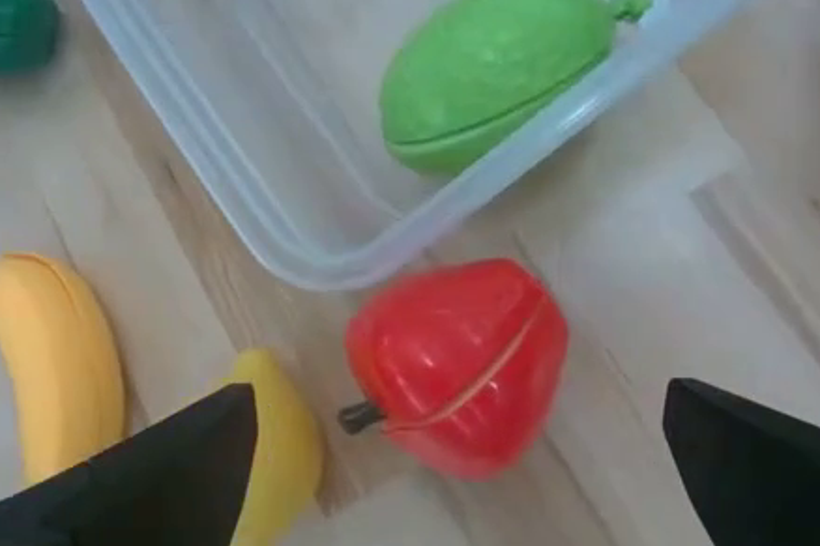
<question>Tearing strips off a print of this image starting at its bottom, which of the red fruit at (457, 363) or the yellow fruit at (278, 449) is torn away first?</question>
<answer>The yellow fruit.</answer>
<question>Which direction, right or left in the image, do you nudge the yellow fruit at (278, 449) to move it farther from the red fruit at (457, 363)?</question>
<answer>Left.</answer>
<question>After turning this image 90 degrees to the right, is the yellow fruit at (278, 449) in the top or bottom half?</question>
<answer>Top.</answer>
